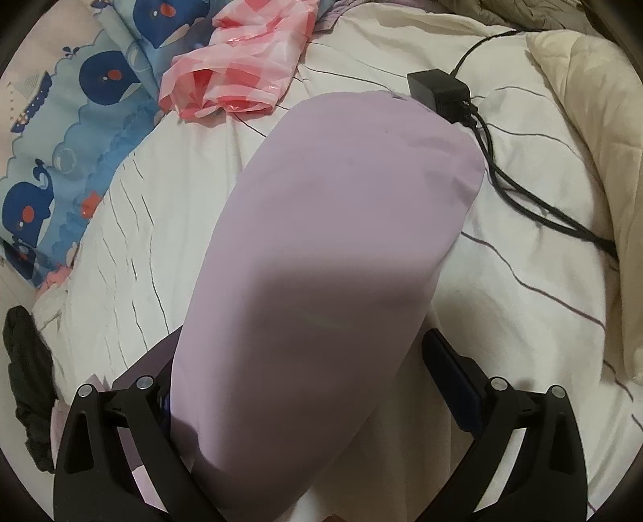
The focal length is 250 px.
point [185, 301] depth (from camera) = 20.7 cm
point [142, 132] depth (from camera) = 50.1 cm
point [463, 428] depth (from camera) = 6.1 cm
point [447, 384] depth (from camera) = 8.1 cm
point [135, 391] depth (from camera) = 5.6 cm
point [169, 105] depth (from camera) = 31.8 cm
